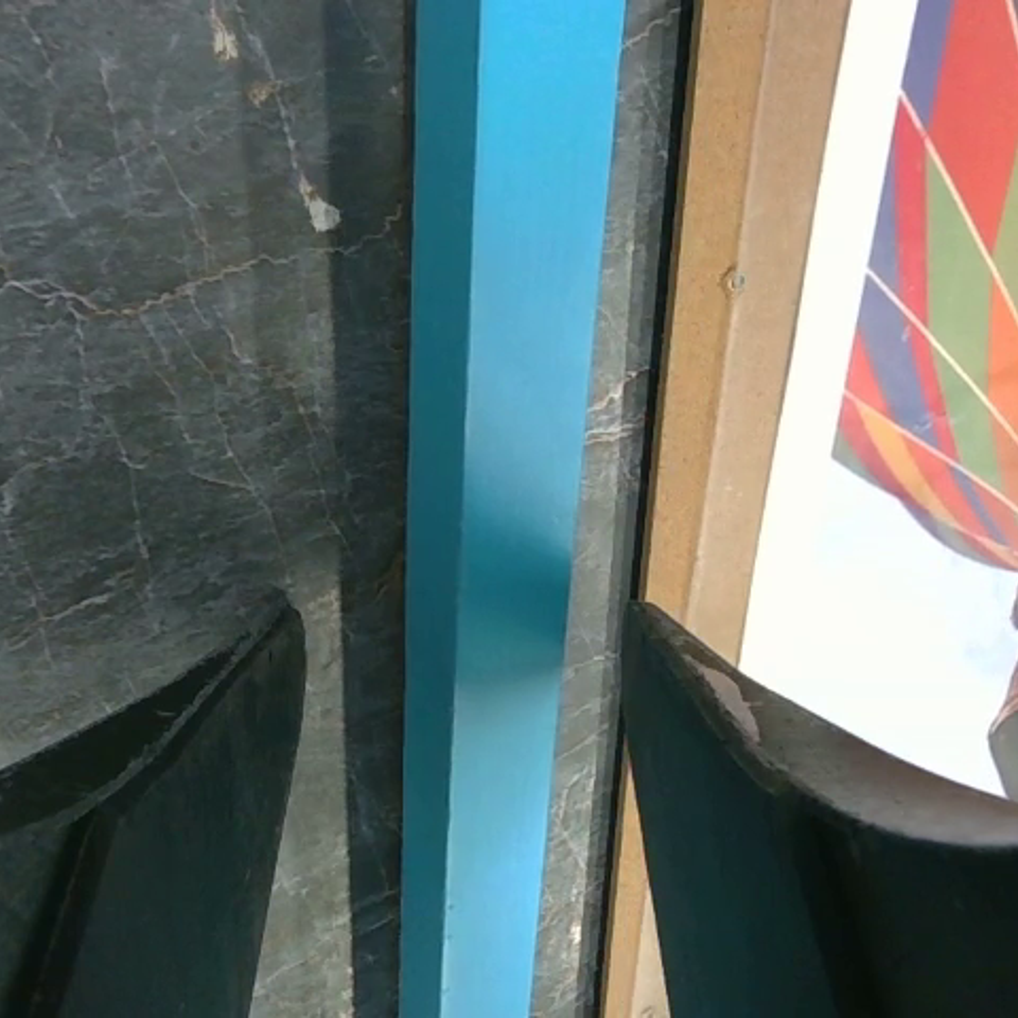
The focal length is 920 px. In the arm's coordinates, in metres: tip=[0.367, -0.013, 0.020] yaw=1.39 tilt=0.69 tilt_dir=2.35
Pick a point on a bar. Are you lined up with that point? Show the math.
Bar: at (459, 624)
Where the gripper would land, going straight down: (457, 625)
Gap right in the image ≈ -0.003 m
Gap up in the image ≈ 0.005 m
Image right, in the arm's axes = (cos(yaw), sin(yaw)) = (cos(1.39), sin(1.39)) = (0.180, 0.984)
Image up, in the arm's axes = (-sin(yaw), cos(yaw)) = (-0.984, 0.180)
Move = gap right × image right + gap up × image up = -0.003 × (0.180, 0.984) + 0.005 × (-0.984, 0.180) = (-0.005, -0.002) m
New position = tip + move = (0.367, -0.013) + (-0.005, -0.002) = (0.362, -0.015) m
Length of the move = √((-0.005)² + (-0.002)²) = 0.005 m
Lined up (within 0.02 m)? 0.005 < 0.02, so yes
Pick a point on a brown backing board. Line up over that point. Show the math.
Brown backing board: at (711, 317)
Where the gripper would land, going straight down: (457, 625)
Gap right in the image ≈ 0.056 m
Gap up in the image ≈ 0.046 m
Image right, in the arm's axes = (cos(yaw), sin(yaw)) = (cos(1.39), sin(1.39)) = (0.180, 0.984)
Image up, in the arm's axes = (-sin(yaw), cos(yaw)) = (-0.984, 0.180)
Move = gap right × image right + gap up × image up = 0.056 × (0.180, 0.984) + 0.046 × (-0.984, 0.180) = (-0.035, 0.063) m
New position = tip + move = (0.367, -0.013) + (-0.035, 0.063) = (0.332, 0.050) m
Length of the move = √((-0.035)² + 0.063²) = 0.072 m
Lined up already (within 0.02 m)? 0.072 ≥ 0.02, so no
